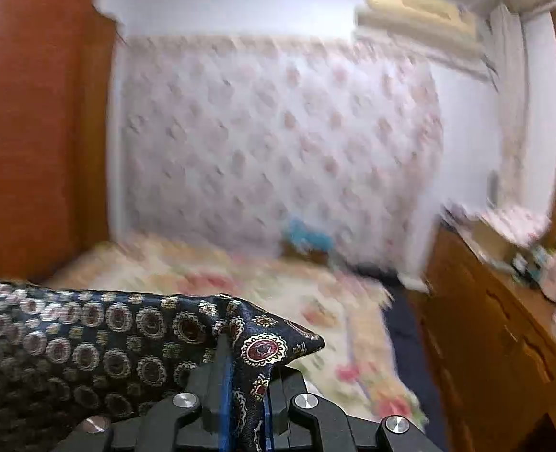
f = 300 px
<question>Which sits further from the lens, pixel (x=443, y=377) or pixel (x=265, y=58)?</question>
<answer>pixel (x=265, y=58)</answer>
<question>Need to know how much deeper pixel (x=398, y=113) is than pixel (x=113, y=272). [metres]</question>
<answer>0.69</answer>
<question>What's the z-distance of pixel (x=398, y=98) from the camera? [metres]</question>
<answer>1.75</answer>
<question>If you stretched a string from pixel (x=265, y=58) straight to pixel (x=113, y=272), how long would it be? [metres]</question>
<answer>1.61</answer>
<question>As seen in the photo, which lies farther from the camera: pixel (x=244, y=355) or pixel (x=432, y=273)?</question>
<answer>pixel (x=432, y=273)</answer>
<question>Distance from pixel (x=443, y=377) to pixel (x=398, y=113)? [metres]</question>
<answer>1.64</answer>
